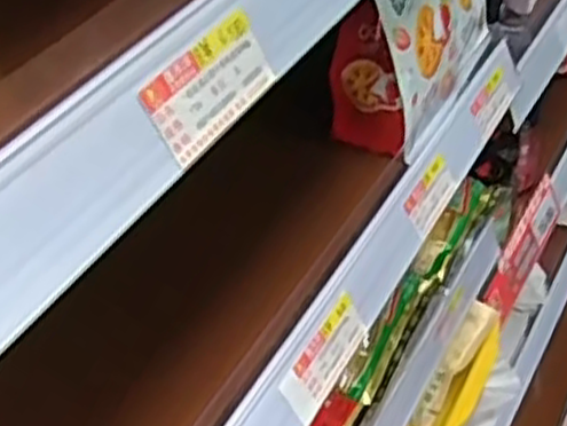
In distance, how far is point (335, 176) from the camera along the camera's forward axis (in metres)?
0.657

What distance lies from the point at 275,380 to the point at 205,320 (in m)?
0.299

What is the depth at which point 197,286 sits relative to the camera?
74.2 centimetres

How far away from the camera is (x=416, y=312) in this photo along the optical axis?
0.699 metres

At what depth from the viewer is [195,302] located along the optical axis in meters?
0.749

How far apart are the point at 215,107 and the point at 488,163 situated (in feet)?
2.087

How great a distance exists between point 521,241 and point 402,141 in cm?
43.0

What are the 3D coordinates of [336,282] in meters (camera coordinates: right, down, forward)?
(0.030, 0.039, 0.509)

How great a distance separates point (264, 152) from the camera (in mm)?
657

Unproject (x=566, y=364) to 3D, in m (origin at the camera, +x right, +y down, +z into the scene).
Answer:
(0.544, 0.291, 1.683)

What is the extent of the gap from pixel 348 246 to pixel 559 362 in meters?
1.269

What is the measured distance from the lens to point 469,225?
76.8 centimetres

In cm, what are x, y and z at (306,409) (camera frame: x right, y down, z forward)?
(1.2, 10.4, 47.4)

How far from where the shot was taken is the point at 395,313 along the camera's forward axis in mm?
686

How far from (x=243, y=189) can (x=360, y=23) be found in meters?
0.173

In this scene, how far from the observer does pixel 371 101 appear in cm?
58.6

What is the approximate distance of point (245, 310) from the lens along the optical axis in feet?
2.464
